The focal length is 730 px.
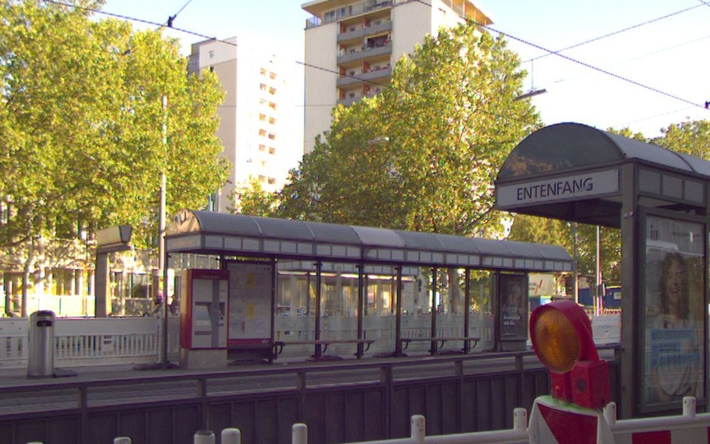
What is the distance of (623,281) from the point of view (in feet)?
22.9

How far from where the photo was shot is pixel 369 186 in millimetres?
52077

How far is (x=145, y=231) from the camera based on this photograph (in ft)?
160

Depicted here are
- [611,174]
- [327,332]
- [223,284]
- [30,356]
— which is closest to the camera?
[611,174]

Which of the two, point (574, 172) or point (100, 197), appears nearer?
point (574, 172)

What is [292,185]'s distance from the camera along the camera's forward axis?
5363 cm

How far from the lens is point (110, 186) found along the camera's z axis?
32.9m

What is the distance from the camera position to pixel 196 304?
1461 centimetres

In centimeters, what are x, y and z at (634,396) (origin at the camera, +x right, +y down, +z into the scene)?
(260, 157, 685)

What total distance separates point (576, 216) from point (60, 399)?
7468 mm

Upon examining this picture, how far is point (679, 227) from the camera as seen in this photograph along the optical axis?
24.7 ft

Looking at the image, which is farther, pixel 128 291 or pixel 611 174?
pixel 128 291

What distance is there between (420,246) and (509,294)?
18.2ft

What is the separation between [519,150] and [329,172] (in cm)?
4356

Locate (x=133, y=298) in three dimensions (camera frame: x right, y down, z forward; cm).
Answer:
(-1684, 556, 5409)

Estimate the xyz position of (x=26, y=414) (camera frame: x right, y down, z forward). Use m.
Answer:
(-4.09, 2.29, 8.67)

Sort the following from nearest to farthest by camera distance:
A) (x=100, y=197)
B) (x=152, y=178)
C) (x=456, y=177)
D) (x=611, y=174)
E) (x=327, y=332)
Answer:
(x=611, y=174), (x=327, y=332), (x=100, y=197), (x=152, y=178), (x=456, y=177)

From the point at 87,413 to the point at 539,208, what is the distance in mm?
6074

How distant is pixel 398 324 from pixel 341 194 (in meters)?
32.1

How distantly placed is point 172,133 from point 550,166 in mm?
34639

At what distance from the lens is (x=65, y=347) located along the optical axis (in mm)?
13550

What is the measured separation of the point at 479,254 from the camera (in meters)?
18.7

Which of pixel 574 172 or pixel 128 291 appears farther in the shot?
pixel 128 291
